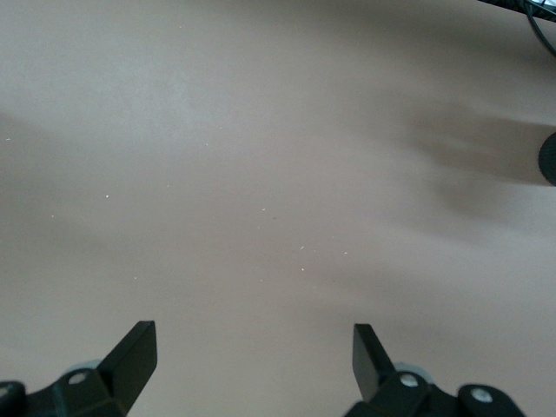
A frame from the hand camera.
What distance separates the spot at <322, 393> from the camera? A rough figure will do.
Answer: 23 inches
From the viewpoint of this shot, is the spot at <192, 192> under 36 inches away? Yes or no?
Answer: yes
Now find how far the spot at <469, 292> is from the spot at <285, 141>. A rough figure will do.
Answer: 16 inches
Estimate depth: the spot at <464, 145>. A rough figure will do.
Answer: 21 inches
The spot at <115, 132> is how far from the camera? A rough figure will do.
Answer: 22 inches
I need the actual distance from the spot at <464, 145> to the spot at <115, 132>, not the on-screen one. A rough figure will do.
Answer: 22 inches
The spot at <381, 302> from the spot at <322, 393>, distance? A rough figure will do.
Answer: 8 inches
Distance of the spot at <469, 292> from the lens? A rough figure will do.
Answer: 22 inches
